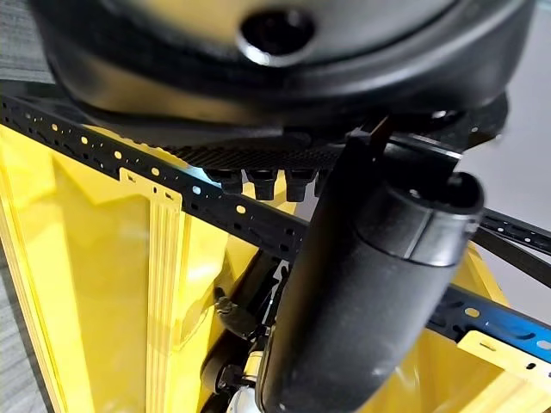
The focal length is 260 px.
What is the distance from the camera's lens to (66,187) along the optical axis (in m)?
0.581

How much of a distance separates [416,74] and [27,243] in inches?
31.49

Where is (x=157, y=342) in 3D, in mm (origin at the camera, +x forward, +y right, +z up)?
(442, -223, -213)

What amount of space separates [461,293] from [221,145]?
27.1 cm

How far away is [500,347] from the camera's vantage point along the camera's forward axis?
0.250 m

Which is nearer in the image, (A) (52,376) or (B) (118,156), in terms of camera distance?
(B) (118,156)

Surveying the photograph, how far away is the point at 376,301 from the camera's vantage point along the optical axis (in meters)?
0.062

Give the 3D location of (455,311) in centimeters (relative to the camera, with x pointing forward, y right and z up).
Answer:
(25.5, 16.2, -9.2)

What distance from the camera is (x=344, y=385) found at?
77 millimetres

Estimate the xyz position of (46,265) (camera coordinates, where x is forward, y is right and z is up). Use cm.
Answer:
(61.3, -57.5, -11.5)

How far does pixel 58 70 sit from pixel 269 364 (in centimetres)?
10.1

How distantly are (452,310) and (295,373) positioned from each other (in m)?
0.239

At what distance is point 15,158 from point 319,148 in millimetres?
688

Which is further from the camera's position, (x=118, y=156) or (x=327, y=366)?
(x=118, y=156)

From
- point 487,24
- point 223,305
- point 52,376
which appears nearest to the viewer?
point 487,24

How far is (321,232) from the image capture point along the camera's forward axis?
0.068 metres

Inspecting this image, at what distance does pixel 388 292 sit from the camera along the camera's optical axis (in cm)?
6.0

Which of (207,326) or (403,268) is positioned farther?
(207,326)

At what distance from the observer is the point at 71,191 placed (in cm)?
59.1

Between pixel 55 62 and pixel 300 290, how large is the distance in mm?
73

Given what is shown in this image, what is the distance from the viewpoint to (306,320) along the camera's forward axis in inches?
2.84

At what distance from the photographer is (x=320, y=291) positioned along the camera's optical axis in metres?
0.067

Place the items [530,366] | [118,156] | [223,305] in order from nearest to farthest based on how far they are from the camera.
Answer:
[530,366]
[118,156]
[223,305]
